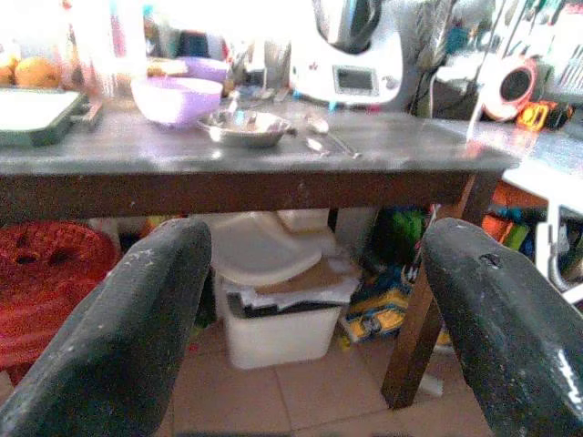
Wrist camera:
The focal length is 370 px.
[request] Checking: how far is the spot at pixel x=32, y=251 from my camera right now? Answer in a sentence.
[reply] It's 26.8 inches away.
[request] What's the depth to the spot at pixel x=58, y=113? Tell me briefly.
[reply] Approximately 21.6 inches.
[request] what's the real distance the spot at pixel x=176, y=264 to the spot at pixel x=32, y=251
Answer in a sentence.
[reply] I'd say 30.2 inches.
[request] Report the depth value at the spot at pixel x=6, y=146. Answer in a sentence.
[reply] I'd say 17.2 inches.
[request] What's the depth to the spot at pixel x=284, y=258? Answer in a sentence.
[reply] It's roughly 40.7 inches from the lens.
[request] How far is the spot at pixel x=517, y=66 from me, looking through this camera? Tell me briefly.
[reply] 34.3 inches.
